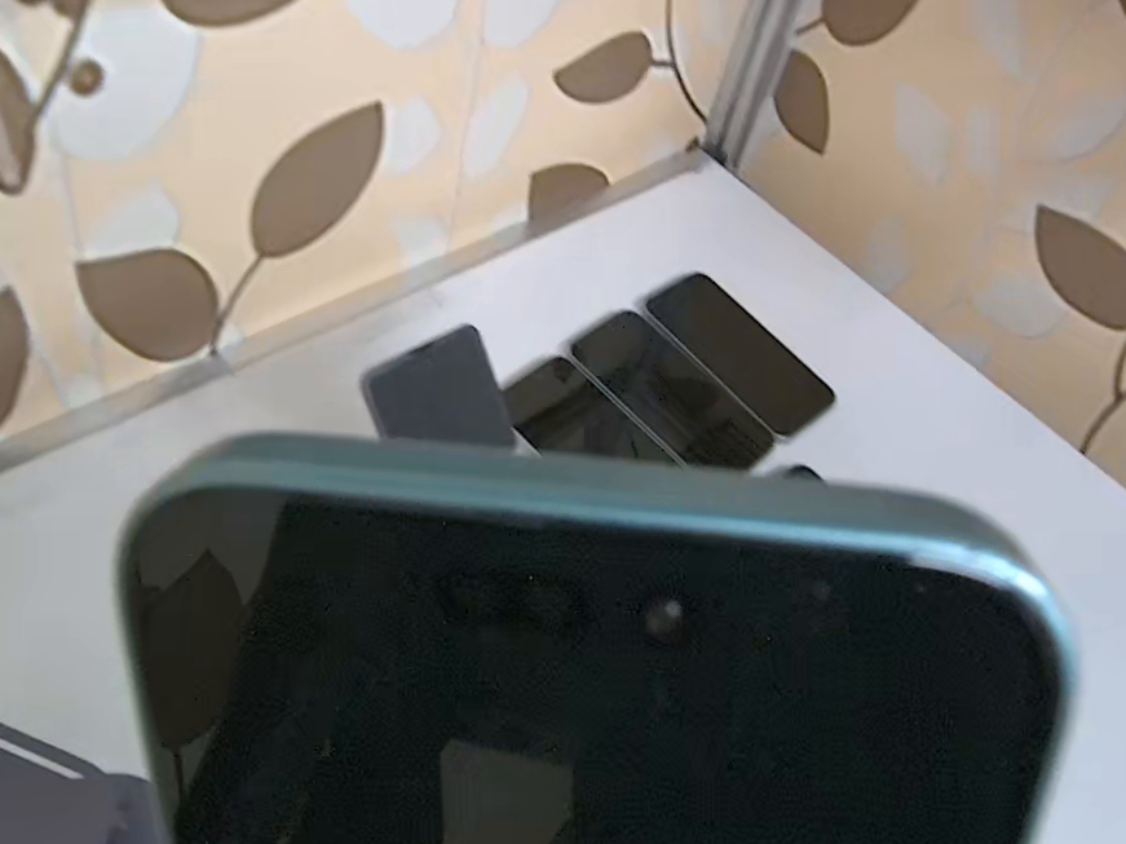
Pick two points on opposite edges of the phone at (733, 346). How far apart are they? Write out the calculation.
Physical size ≈ 14.3 cm
Endpoints: (668, 286), (812, 419)
Apparent size = √((812 - 668)² + (419 - 286)²) = 196 px
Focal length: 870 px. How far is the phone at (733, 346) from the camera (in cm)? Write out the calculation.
Depth = focal length × physical size / apparent size = 870 × 14.3 / 196 = 63.5 cm
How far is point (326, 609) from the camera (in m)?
0.066
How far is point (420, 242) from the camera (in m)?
0.654
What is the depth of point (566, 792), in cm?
6.9
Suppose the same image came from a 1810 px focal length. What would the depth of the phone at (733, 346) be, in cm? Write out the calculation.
Depth = focal length × physical size / apparent size = 1810 × 14.3 / 196 = 132.1 cm
